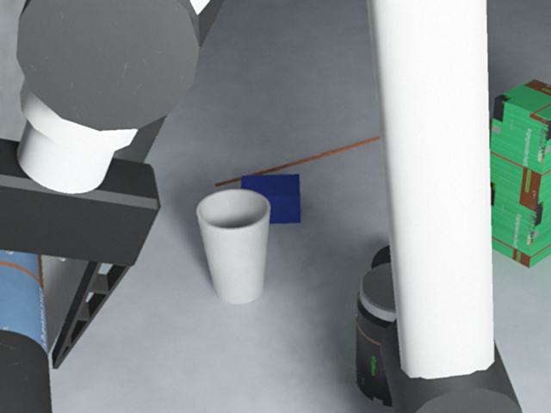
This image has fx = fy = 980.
[request] How far from the surface at x=50, y=263 is the block at x=277, y=195?
[reply] 35.1cm.
[request] depth from camera for the cup at x=235, y=245
[reply] 108.6cm.
[request] Distance of the box at x=522, y=173 from the lens?
[reply] 112.9cm.
[request] Check which of the surface at x=228, y=216 and the surface at x=50, y=263 is farther from the camera.
[reply] The surface at x=50, y=263.
[request] How far away does the surface at x=195, y=43 sit from the point where this was shot?
[reply] 49.7cm.
[request] depth of the block at x=277, y=195
[reply] 125.8cm.
